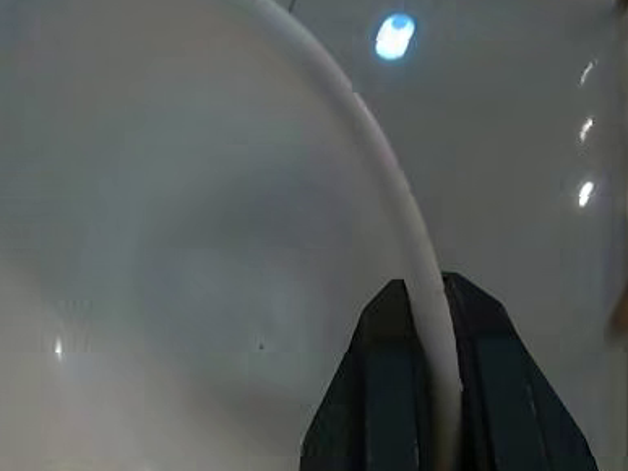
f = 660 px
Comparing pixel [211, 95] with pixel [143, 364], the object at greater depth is pixel [143, 364].
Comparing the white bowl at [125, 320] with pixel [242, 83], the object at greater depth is the white bowl at [125, 320].
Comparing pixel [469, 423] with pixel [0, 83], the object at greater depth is pixel [0, 83].
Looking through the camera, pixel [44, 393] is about 15.4 centimeters away.
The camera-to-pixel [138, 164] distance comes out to 13.9 centimeters.
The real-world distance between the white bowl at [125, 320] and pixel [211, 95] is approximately 5.7 centimeters.
